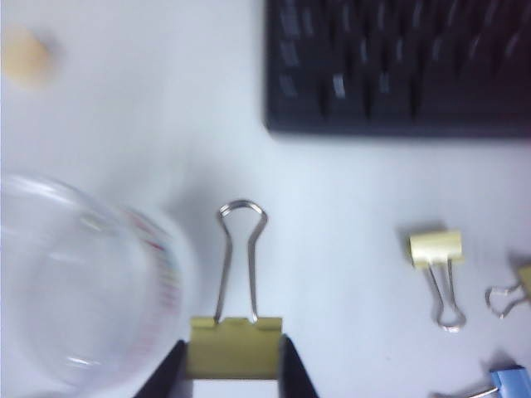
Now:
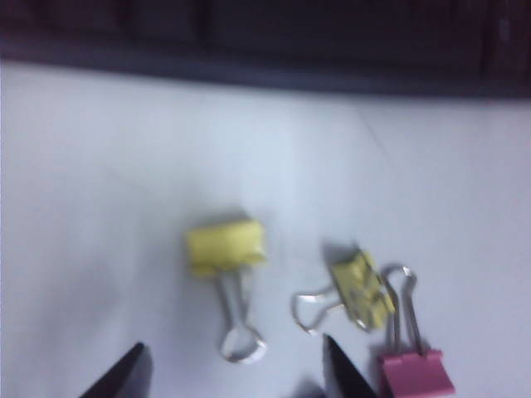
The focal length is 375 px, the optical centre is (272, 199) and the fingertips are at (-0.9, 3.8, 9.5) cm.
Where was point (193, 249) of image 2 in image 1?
[414, 247]
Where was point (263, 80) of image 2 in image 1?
[456, 134]
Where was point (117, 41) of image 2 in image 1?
[362, 117]
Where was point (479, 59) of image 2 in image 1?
out of view
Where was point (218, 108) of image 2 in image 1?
[423, 155]
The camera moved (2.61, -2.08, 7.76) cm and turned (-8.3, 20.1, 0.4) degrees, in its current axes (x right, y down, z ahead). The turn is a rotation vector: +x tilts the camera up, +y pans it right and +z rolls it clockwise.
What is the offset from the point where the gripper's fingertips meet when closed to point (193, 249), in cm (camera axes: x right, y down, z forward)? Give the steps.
Match in image 1: (414, 247)
Lens distortion: small
With the camera's turn undone = (414, 247) rotated by (8.3, -20.1, -0.4) degrees = (276, 190)
Parallax in x = 276 - 193 = 83 px
Pixels from centre = 276 - 272 = 4 px
Depth = (focal length · move right - pixels from centre · move ahead) / parallax = (375 · 2.61 - 4 · 7.76) / 83 = (978.75 - 31.04) / 83 = 947.71 / 83 = 11.4 cm
Right of the camera = (x - centre x) · depth / focal length = (193 - 272) · 11.4 / 375 = -2.4 cm
Down from the camera = (y - centre y) · depth / focal length = (249 - 199) · 11.4 / 375 = 1.5 cm
Offset = (right, down, depth) - fingertips = (-2.4, 1.5, 11.4) - (-0.9, 3.8, 9.5) = (-1.5, -2.3, 1.9) cm
Is that point where the fingertips would close? no
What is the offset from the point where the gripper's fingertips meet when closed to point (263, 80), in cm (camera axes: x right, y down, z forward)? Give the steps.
Match in image 1: (456, 134)
Lens distortion: small
With the camera's turn undone = (456, 134) rotated by (8.3, -20.1, -0.4) degrees = (314, 84)
Parallax in x = 314 - 263 = 51 px
Pixels from centre = 314 - 272 = 42 px
Depth = (focal length · move right - pixels from centre · move ahead) / parallax = (375 · 2.61 - 42 · 7.76) / 51 = (978.75 - 325.92) / 51 = 652.83 / 51 = 12.8 cm
Right of the camera = (x - centre x) · depth / focal length = (263 - 272) · 12.8 / 375 = -0.3 cm
Down from the camera = (y - centre y) · depth / focal length = (80 - 199) · 12.8 / 375 = -4.1 cm
Offset = (right, down, depth) - fingertips = (-0.3, -4.1, 12.8) - (-0.9, 3.8, 9.5) = (0.6, -7.9, 3.3) cm
Is that point where the fingertips would close? no
